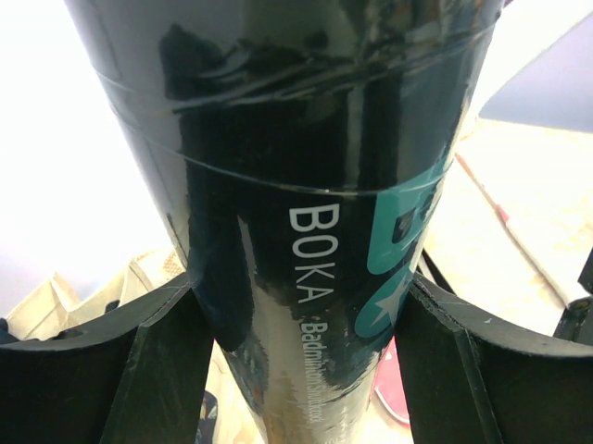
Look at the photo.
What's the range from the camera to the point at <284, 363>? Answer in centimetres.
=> Approx. 10 centimetres
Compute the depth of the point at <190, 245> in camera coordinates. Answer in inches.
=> Approx. 3 inches
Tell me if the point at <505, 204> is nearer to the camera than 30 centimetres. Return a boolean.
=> False
